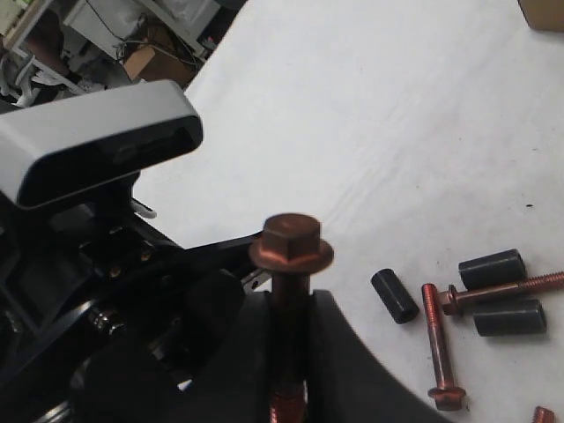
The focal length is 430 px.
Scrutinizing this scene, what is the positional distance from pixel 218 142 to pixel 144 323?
40.9 cm

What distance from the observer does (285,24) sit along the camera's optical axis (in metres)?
0.553

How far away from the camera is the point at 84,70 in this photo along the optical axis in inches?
109.26

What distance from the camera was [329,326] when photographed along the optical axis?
9.5 centimetres

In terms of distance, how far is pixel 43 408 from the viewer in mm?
127

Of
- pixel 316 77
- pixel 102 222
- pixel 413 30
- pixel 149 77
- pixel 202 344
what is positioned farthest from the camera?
pixel 149 77

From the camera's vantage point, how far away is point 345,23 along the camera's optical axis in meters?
0.476

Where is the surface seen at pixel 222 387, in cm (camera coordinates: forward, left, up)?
(7.3, 1.1, -3.3)

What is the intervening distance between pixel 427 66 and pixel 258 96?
212 millimetres

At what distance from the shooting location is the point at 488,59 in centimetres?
33.9

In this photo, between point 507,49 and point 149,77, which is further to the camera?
point 149,77

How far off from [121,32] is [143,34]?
17.4cm

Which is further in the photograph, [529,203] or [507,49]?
[507,49]

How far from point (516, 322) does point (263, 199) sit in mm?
253

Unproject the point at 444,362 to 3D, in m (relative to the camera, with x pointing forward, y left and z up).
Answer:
(0.252, -0.091, -0.100)

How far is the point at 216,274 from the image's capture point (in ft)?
0.472

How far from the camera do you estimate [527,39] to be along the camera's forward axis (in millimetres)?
326

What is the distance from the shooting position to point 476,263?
262mm

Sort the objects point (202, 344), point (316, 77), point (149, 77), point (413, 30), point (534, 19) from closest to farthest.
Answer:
point (202, 344)
point (534, 19)
point (413, 30)
point (316, 77)
point (149, 77)

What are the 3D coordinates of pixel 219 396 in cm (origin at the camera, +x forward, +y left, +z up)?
(7.1, 1.1, -3.3)

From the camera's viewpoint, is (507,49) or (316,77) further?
(316,77)

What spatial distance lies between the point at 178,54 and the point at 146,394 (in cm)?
229.2

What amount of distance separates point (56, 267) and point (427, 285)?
217 millimetres
